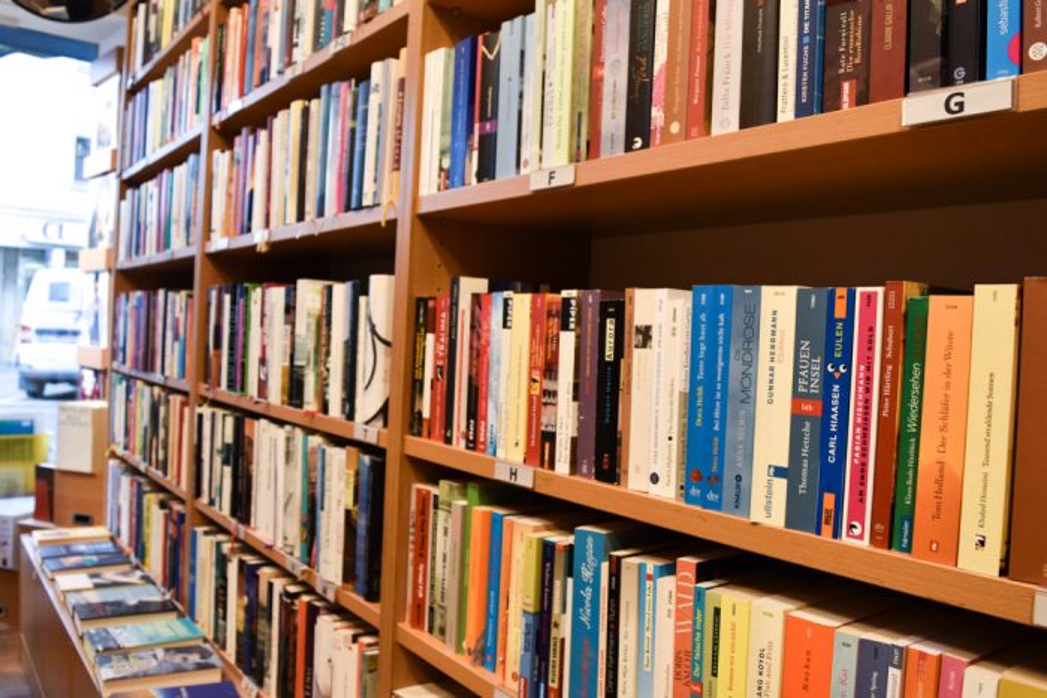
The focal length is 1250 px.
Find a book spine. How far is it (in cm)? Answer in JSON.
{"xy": [943, 428], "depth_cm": 95.4}
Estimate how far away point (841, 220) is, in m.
1.360
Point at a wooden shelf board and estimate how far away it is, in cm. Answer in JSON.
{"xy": [768, 540], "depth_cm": 105.9}
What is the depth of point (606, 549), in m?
1.222
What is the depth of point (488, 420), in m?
1.410
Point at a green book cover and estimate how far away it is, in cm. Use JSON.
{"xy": [910, 422], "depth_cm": 97.3}
